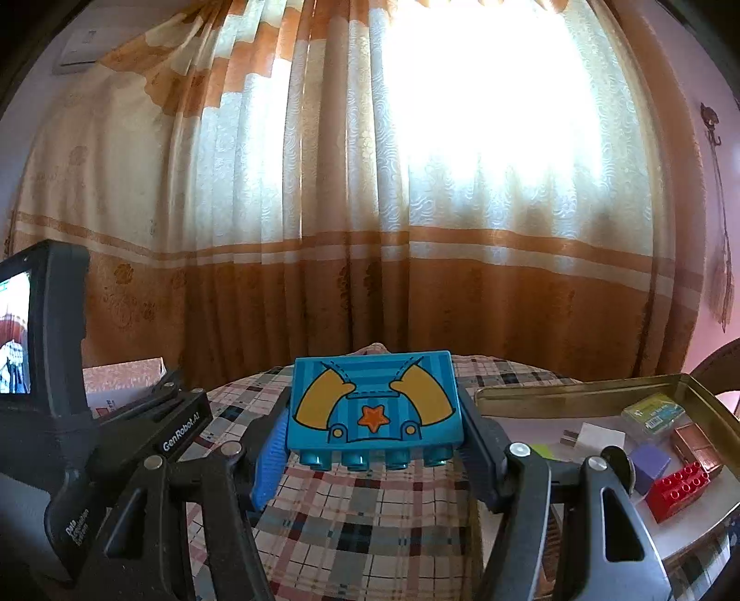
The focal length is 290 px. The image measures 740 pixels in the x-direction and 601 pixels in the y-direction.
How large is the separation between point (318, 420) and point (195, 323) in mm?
1233

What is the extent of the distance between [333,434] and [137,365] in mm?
156

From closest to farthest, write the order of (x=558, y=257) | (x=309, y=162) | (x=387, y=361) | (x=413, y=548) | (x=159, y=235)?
1. (x=387, y=361)
2. (x=413, y=548)
3. (x=558, y=257)
4. (x=309, y=162)
5. (x=159, y=235)

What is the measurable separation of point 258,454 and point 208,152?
1.271m

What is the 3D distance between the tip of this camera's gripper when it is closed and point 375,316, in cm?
57.0

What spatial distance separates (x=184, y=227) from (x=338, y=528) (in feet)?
4.166

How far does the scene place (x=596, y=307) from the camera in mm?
435

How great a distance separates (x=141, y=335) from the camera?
81.6cm

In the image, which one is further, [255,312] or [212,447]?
[255,312]

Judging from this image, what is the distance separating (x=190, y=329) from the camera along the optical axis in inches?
41.69

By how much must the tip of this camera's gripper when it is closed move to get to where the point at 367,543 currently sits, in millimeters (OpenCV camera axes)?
(-5, 113, 17)

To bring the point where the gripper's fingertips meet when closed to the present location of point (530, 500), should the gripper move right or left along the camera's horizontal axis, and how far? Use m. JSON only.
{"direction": "right", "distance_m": 0.037}

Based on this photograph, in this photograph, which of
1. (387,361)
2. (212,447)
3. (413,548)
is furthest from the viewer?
(212,447)

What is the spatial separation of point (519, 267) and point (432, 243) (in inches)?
7.10

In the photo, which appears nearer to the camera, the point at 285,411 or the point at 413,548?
the point at 285,411

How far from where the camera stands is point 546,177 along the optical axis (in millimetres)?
420

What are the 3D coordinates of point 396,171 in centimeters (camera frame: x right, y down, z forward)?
(4.9, -32.0, 55.6)

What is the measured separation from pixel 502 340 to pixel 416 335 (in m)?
0.187

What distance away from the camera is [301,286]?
75.8cm

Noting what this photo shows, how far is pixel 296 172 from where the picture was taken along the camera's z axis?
0.665m

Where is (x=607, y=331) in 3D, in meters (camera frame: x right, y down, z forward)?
(0.473, 0.025, 0.433)

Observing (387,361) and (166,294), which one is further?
(166,294)

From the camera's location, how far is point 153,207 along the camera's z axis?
2.721 feet

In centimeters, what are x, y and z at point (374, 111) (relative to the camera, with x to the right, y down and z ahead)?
(0.2, -48.2, 53.1)

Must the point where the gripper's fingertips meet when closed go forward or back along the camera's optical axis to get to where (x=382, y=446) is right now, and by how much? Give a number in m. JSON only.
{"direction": "back", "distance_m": 0.041}

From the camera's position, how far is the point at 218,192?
2.903 ft

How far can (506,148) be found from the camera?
432 mm
